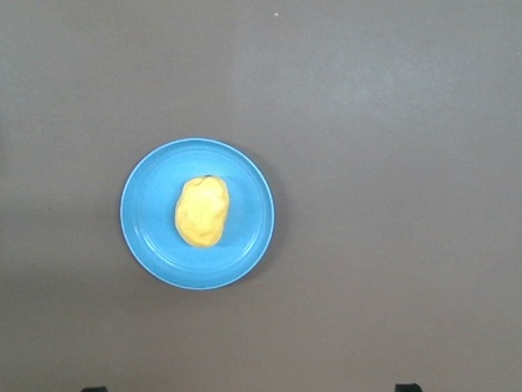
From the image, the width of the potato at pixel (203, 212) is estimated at 6 cm.
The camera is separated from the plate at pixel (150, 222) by 64 cm.
